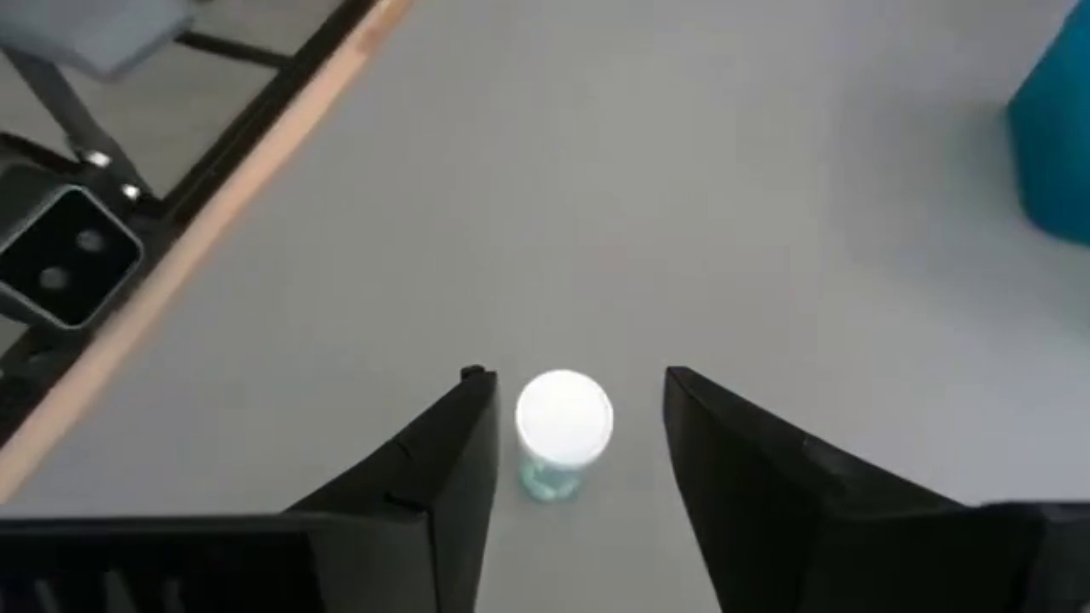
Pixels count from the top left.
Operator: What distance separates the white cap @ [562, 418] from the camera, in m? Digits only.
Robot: 0.165
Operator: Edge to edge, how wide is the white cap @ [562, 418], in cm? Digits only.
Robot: 2.9
